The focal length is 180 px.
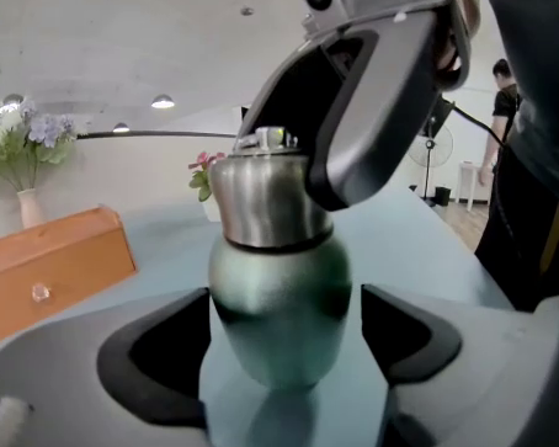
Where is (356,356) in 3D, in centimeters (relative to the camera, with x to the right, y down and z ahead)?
(5.4, 9.7, 11.5)

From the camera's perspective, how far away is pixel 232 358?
12.1cm

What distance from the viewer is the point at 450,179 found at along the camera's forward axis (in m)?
2.727

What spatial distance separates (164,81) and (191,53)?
129.1cm

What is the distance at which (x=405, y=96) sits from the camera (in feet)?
0.131

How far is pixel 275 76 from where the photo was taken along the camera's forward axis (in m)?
0.102

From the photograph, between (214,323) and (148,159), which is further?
(148,159)

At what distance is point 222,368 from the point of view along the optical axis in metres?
0.112

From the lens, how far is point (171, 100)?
3.663m

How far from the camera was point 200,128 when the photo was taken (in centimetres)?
465.2

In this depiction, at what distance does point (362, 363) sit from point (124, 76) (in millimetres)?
5686

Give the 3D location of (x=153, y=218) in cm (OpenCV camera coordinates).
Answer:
(-33.5, -0.6, 43.9)

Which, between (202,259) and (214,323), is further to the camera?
(202,259)

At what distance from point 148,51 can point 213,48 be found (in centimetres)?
138.1

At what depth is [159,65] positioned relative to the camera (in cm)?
285.3

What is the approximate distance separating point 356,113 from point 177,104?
583.3cm

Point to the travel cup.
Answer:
[278,282]

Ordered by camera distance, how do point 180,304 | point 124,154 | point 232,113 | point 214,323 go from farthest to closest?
point 232,113
point 124,154
point 214,323
point 180,304
